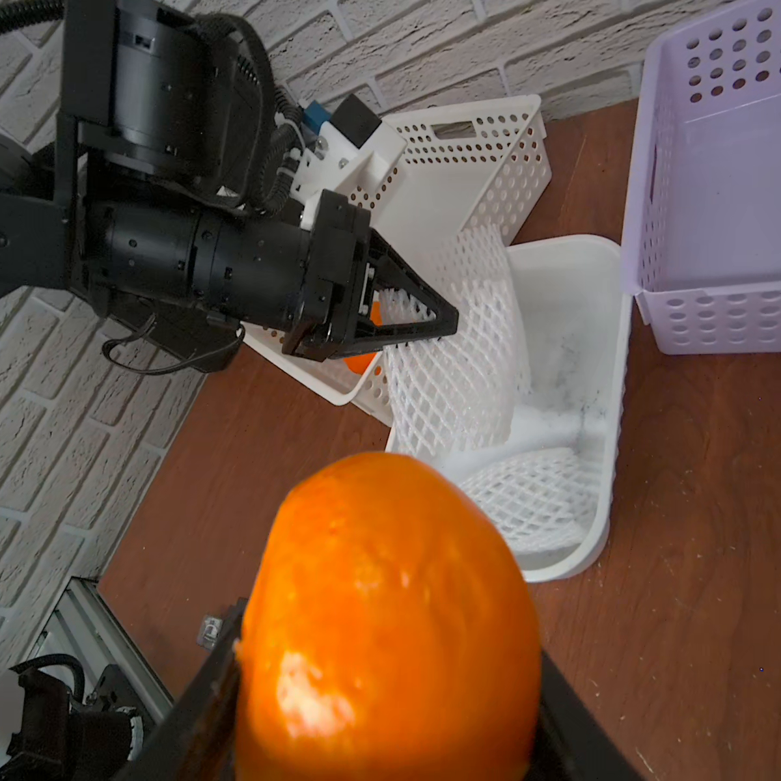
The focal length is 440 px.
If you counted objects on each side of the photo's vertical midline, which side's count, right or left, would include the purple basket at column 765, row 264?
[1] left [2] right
[2] right
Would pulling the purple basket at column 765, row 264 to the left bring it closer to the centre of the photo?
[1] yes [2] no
[1] yes
